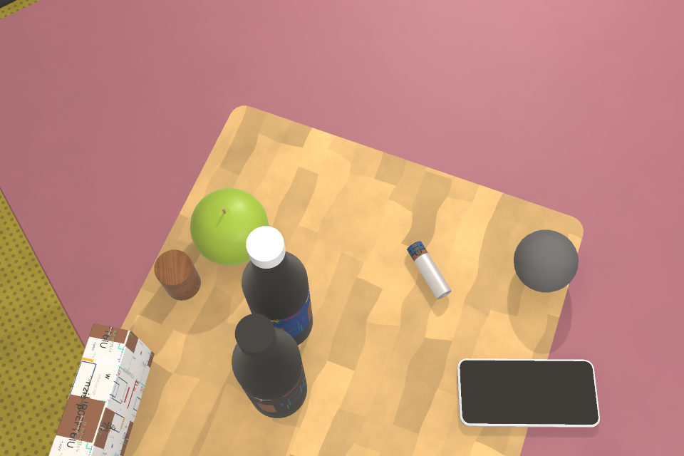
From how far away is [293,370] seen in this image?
2.098 ft

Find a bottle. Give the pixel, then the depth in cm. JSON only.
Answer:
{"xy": [277, 283], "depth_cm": 63.8}

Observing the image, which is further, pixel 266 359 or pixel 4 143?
pixel 4 143

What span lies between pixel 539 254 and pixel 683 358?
0.20 metres

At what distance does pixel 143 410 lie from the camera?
2.526ft

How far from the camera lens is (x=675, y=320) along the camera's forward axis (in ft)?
2.65

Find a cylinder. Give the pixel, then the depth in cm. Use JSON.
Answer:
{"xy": [177, 274], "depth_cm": 76.9}

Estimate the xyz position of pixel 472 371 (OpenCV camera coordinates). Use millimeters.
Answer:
(135, 149, 778)

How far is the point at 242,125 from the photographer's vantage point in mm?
898

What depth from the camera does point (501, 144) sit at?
0.89 metres

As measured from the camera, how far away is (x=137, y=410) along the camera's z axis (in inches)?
30.25

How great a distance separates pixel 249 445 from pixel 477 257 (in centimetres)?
31.6

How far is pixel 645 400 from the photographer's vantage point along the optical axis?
0.78 m

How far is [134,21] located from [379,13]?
1.027 ft

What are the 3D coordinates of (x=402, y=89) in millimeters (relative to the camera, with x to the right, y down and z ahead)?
(74, -170, 918)

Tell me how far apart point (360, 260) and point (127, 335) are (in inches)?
10.43

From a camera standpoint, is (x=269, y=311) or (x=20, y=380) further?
(x=20, y=380)

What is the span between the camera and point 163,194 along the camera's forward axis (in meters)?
0.86
